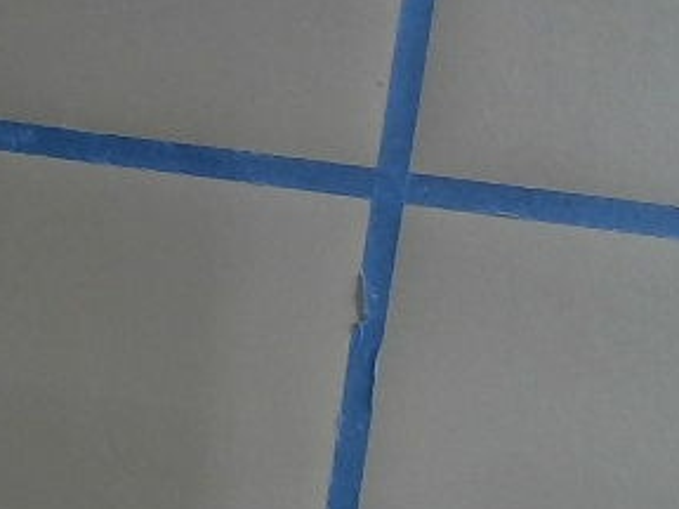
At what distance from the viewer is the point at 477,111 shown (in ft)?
1.14

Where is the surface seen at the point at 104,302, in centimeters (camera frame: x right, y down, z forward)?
(-7.6, 1.6, 35.1)

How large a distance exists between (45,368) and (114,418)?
2.8 cm

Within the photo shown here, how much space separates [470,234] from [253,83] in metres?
0.08

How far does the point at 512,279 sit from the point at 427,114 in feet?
0.19

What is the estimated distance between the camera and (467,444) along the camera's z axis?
14.04 inches

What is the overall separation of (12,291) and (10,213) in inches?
1.01

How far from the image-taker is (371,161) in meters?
0.35

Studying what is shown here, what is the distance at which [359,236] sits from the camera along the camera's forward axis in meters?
0.35

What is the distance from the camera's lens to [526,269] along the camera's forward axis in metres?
0.35

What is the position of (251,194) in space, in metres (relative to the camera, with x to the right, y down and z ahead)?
(-0.028, -0.019, 0.349)

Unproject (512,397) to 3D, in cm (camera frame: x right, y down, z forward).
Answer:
(5.4, 4.5, 35.6)

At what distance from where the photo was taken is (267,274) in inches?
13.82

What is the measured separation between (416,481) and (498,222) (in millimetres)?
87

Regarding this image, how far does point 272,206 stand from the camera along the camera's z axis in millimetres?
349

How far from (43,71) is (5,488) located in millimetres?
139

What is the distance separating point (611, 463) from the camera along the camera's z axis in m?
0.36

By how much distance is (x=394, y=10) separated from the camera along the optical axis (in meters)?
0.34
